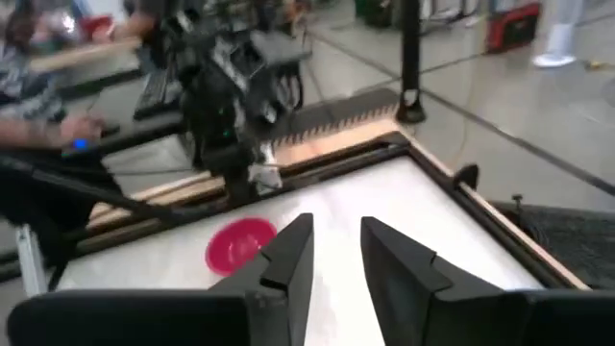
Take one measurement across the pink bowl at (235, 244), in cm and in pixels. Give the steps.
Actual size ~ 12.2 cm
Edges: (208, 266), (267, 221)
Size in the image = sqrt((267 - 208)**2 + (266 - 221)**2) = 74 px
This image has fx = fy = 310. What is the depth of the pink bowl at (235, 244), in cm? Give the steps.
Distance from the camera = focal length * actual size / size in the image = 310 * 12.2 / 74 = 51.1 cm
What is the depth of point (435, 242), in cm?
48.6
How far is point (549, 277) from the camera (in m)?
0.393
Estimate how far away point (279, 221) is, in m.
0.591
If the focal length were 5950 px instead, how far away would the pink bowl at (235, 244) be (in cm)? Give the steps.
Distance from the camera = focal length * actual size / size in the image = 5950 * 12.2 / 74 = 980.9 cm
